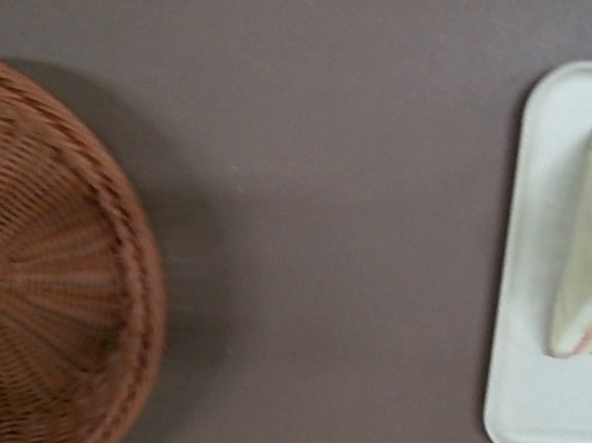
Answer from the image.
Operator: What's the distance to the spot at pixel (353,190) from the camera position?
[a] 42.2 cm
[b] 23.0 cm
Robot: [a] 42.2 cm
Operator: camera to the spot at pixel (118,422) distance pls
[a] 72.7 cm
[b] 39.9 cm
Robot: [b] 39.9 cm
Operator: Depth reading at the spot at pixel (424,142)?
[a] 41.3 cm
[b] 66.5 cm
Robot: [a] 41.3 cm
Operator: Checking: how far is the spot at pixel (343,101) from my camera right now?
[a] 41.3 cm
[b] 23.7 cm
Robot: [a] 41.3 cm
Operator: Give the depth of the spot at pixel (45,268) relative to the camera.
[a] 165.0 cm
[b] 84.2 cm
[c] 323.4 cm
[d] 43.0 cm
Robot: [d] 43.0 cm
